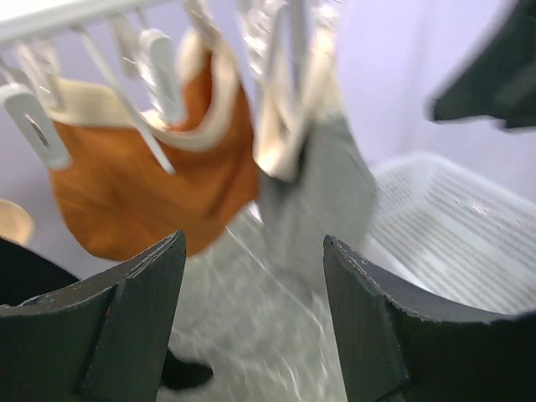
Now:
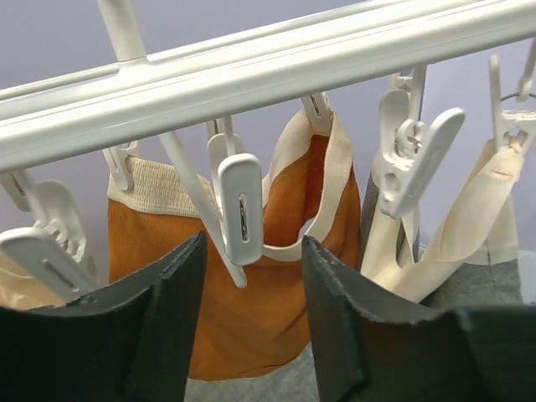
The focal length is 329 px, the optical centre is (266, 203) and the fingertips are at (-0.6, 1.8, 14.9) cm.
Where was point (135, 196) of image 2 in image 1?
[66, 112]
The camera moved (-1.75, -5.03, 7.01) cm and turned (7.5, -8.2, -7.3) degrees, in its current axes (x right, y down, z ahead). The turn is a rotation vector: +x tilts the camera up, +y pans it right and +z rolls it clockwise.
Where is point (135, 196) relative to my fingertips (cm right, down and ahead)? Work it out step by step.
In image 1: (66, 112)
Lens distortion: small
Without the rotation = (66, 112) rotated by (-7.5, 8.2, 7.3) degrees = (139, 142)
Disparity in y = 142 - 196 = -54 px
Pixels from centre = 142 - 203 = -61 px
Depth = (focal length · move down - pixels from centre · move ahead) / disparity = (329 · (-5.03) - (-61) · 7.01) / (-54) = (-1654.87 - (-427.61)) / (-54) = -1227.26 / (-54) = 22.7 cm
Right of the camera = (x - centre x) · depth / focal length = (135 - 266) · 22.7 / 329 = -9.0 cm
Down from the camera = (y - centre y) · depth / focal length = (196 - 203) · 22.7 / 329 = -0.5 cm
From the fingertips = (right, down, depth) - fingertips = (-9.0, -0.5, 22.7) - (-0.6, 1.8, 14.9) = (-8.4, -2.3, 7.8) cm
Between the fingers? no
